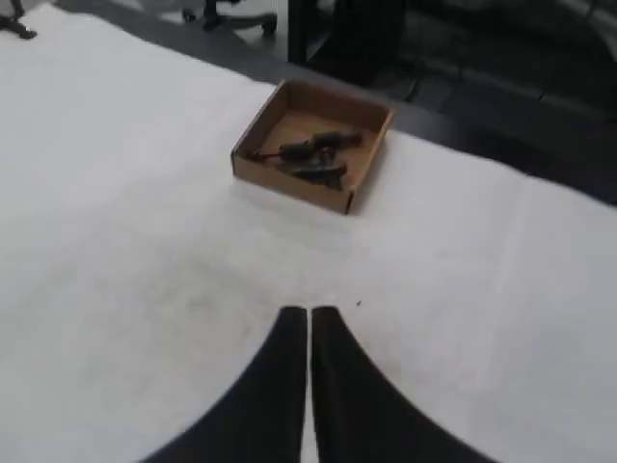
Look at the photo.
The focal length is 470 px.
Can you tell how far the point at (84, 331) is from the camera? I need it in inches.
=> 17.7 in
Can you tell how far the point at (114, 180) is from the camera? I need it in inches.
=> 22.4 in
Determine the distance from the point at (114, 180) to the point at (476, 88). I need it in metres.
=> 0.980 m
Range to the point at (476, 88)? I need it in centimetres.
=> 123.0 cm
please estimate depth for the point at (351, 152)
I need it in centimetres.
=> 61.4 cm
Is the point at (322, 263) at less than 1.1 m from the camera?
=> yes
